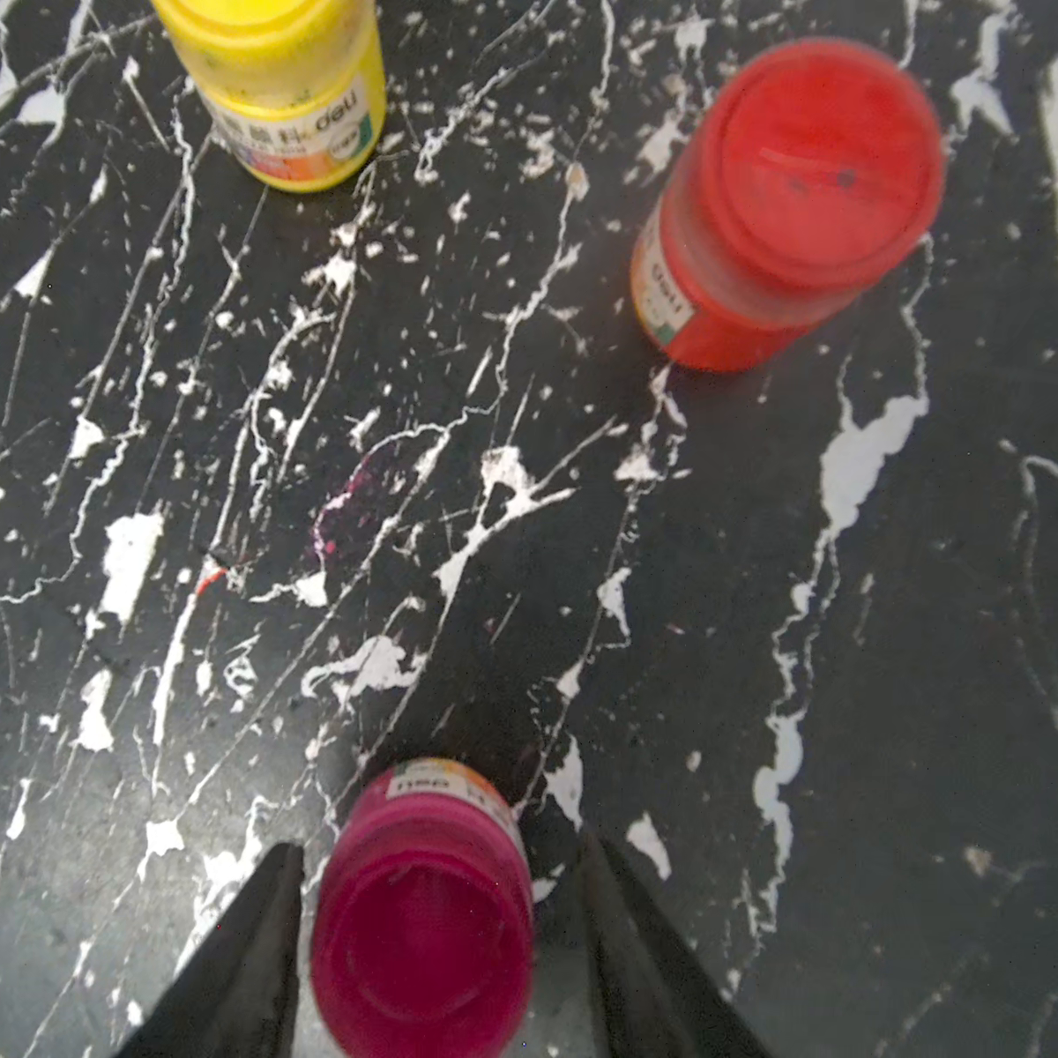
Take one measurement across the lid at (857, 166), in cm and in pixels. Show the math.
Real span ≈ 3.2 cm
Opposite edges: (702, 155), (943, 173)
Span in the image = √((943 − 702)² + (173 − 155)²) = 242 px
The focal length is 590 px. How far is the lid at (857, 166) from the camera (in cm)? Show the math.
Depth = focal length × real span / span in the image = 590 × 3.2 / 242 = 7.8 cm
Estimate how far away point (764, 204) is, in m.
0.081
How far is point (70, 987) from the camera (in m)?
0.112
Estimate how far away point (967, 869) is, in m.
0.109
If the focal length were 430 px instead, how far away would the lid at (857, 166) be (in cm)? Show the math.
Depth = focal length × real span / span in the image = 430 × 3.2 / 242 = 5.7 cm
